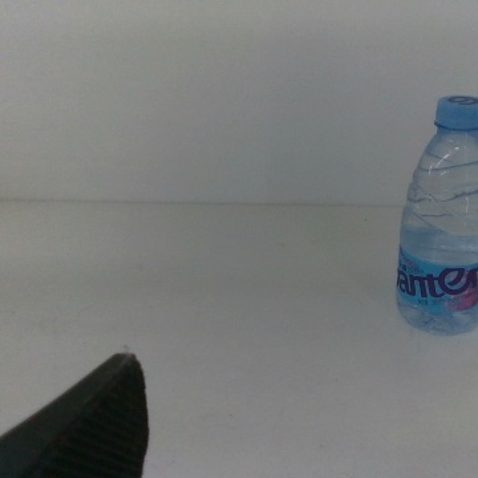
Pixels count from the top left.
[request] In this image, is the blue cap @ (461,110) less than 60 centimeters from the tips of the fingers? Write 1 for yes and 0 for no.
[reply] 1
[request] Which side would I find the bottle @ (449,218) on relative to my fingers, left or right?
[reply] right
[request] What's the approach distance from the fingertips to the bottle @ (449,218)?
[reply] approximately 28.4 centimeters
